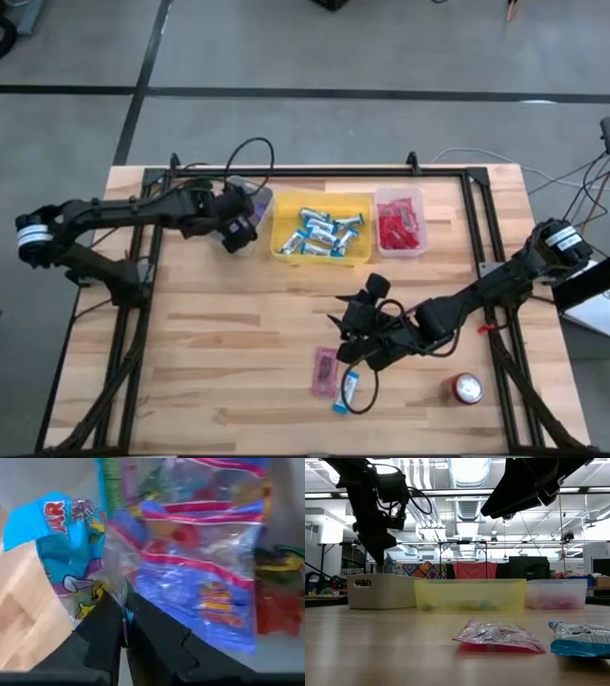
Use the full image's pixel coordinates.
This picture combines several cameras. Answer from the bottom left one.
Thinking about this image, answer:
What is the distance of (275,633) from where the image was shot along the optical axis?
20.1 cm

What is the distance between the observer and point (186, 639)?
0.07 metres

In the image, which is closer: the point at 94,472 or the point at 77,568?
the point at 77,568

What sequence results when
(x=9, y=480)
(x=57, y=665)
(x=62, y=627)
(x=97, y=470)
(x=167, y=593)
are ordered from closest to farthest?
(x=57, y=665)
(x=167, y=593)
(x=9, y=480)
(x=97, y=470)
(x=62, y=627)

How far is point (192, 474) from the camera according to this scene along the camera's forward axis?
149 mm

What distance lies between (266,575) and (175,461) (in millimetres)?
84

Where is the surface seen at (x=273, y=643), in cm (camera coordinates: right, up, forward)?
(6.8, -4.1, 20.3)

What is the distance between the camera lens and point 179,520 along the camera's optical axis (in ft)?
0.48

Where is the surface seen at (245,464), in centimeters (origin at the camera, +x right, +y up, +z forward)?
(4.0, 4.7, 14.3)

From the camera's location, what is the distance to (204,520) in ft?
0.47

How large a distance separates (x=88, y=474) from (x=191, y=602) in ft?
0.41

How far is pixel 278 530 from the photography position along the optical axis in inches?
7.62

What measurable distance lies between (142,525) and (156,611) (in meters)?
0.06

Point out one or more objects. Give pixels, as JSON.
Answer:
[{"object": "blue-and-white shiny candy wrapper", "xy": [62, 558]}]

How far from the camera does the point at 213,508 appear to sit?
0.14 meters

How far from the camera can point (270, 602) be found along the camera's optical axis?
0.19 metres

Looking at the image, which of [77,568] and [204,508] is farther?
[204,508]

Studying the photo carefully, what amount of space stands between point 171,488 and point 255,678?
0.403 ft
